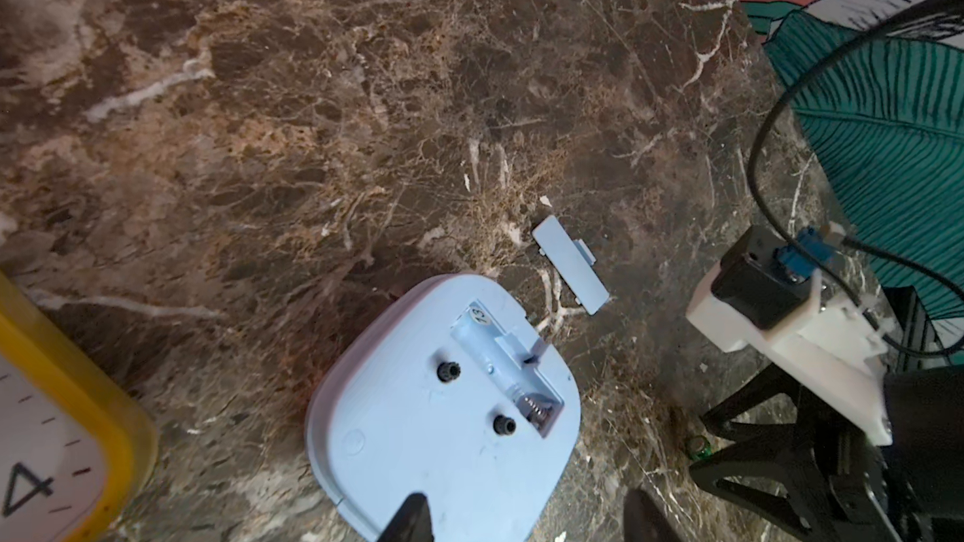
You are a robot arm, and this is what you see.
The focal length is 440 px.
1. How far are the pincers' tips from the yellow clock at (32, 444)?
0.121 m.
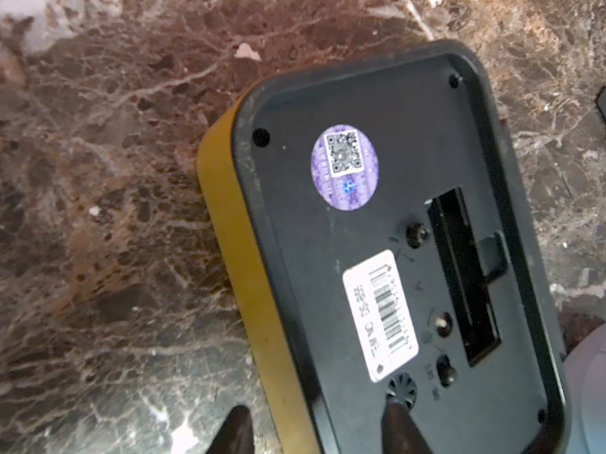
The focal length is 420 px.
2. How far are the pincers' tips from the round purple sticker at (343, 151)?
0.067 m.
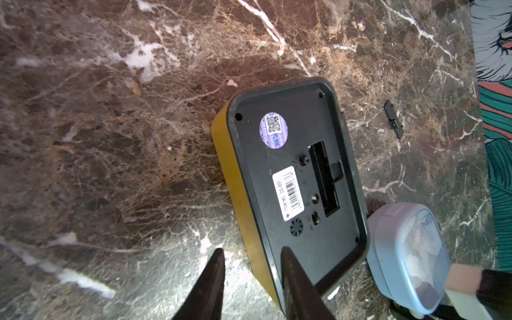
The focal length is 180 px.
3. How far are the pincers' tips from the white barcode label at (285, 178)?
0.052 m.
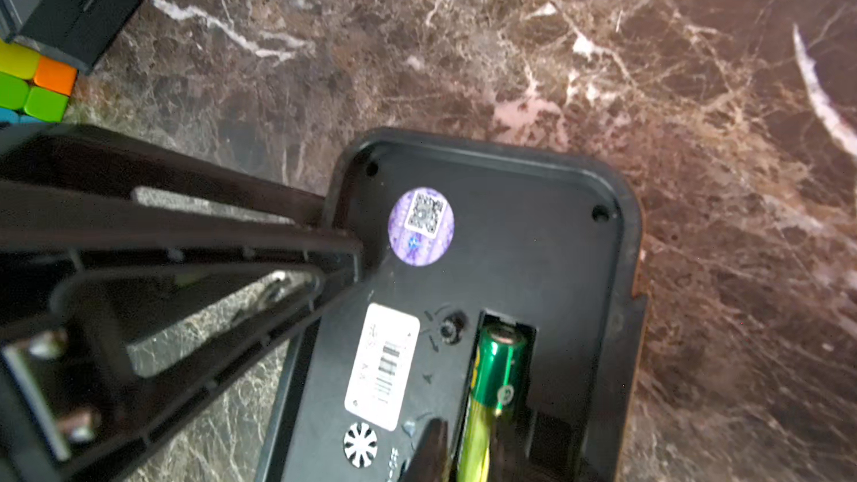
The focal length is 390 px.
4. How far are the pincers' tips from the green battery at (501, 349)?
0.022 m.
